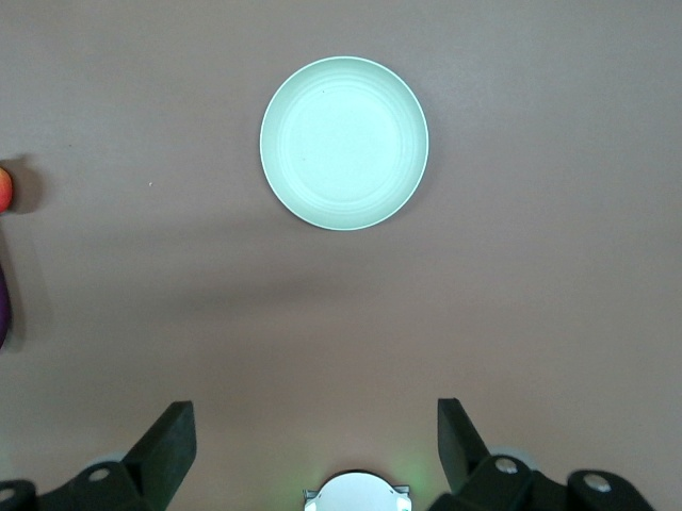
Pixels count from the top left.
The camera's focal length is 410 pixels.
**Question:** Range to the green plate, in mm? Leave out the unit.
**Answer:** 564

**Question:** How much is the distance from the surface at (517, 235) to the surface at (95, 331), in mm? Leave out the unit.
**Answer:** 664

